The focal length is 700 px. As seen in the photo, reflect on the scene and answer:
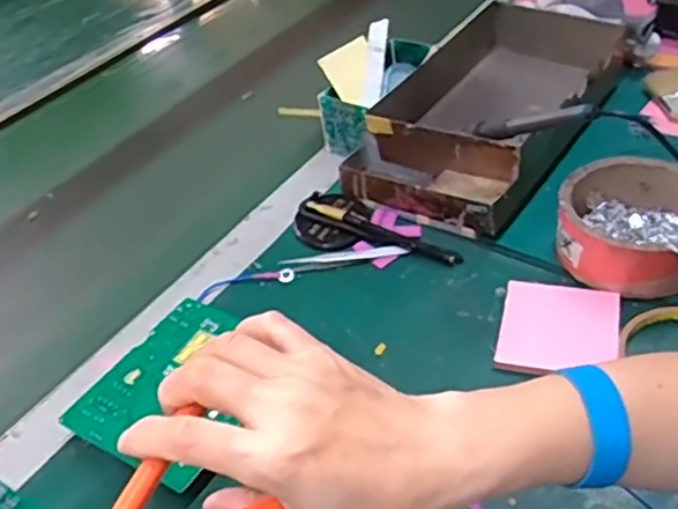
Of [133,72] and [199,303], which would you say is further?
[133,72]

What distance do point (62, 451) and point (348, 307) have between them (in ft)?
0.756

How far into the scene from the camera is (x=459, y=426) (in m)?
0.281

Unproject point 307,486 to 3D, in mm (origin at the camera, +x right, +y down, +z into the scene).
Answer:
(-11, 85, 256)

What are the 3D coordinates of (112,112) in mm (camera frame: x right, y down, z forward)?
(-272, -171, 875)

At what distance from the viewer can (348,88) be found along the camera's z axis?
710 mm

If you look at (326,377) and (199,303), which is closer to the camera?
(326,377)

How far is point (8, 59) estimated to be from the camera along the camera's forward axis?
3.300 feet

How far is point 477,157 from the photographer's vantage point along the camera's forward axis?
606 mm

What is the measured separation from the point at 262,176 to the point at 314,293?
0.185 m

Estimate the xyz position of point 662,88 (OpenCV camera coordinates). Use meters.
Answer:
(0.355, -0.182, 0.745)

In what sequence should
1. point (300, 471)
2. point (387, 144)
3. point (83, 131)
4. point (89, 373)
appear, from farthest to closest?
point (83, 131), point (387, 144), point (89, 373), point (300, 471)

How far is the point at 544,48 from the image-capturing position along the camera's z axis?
812mm

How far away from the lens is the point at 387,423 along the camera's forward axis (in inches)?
10.85

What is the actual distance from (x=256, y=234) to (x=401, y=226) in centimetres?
13.3

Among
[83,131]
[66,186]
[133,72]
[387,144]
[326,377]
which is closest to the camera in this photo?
[326,377]

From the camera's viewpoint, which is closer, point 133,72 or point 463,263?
point 463,263

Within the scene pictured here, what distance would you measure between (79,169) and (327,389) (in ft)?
2.023

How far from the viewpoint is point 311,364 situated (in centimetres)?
28.4

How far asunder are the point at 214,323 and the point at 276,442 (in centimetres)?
29.6

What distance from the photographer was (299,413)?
267 mm

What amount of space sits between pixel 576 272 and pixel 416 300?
0.131m

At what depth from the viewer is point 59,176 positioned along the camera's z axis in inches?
31.46
